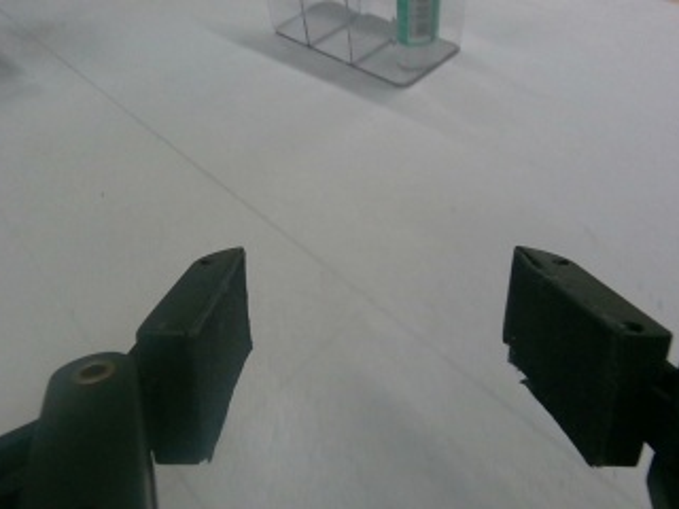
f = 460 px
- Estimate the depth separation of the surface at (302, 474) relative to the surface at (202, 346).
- Approximately 3.1 inches.
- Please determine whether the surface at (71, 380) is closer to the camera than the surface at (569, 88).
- Yep
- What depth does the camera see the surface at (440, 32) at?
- I'd say 10.6 inches.
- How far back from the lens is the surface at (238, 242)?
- I'd say 8.4 inches.
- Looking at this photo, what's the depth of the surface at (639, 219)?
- It's roughly 7.8 inches from the lens.
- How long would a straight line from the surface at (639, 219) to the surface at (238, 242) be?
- Straight line: 7.0 inches.
